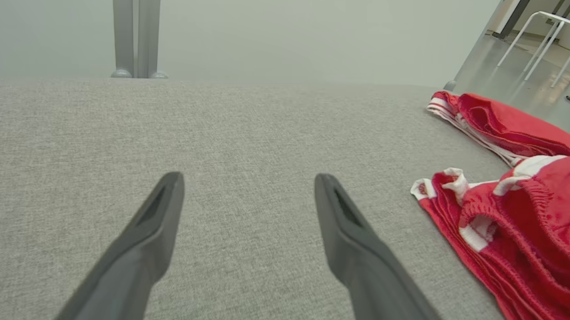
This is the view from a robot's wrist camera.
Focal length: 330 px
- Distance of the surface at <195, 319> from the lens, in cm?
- 14.6 cm or so.
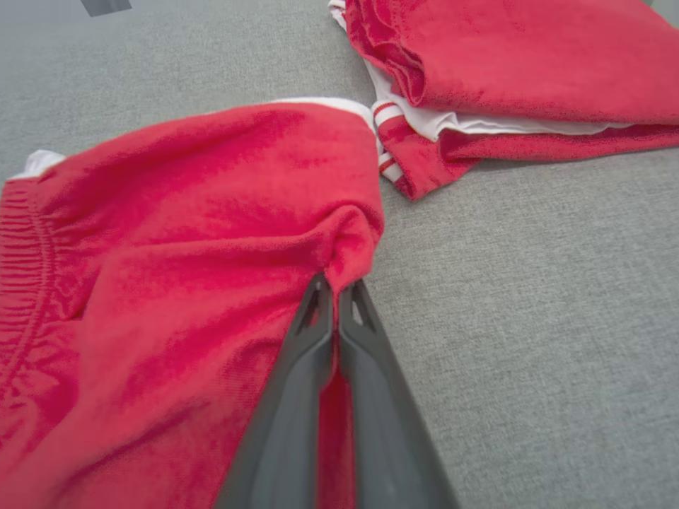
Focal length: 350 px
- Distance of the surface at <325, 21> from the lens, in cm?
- 24.0 cm or so.
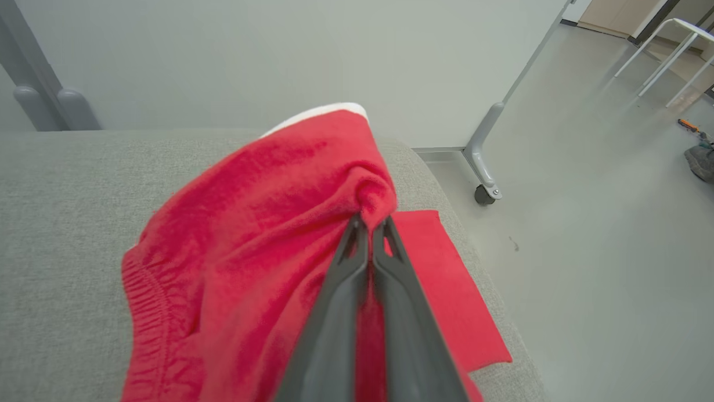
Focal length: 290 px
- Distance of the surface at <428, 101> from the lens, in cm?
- 70.9 cm or so.
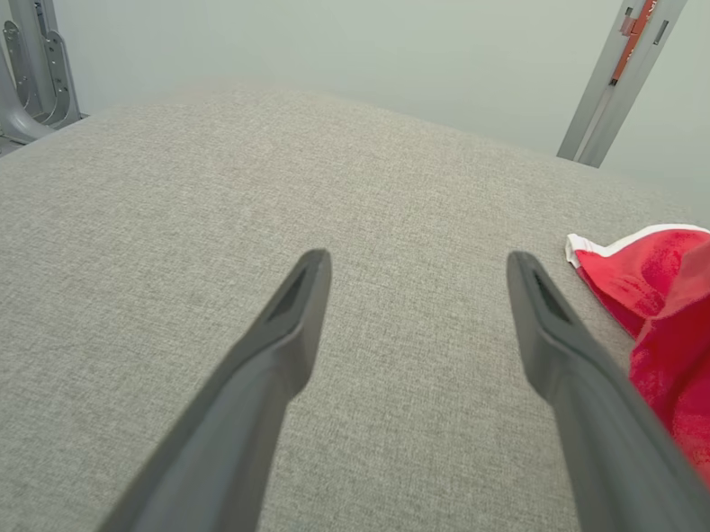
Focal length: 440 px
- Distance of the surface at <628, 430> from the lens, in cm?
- 5.9 cm or so.
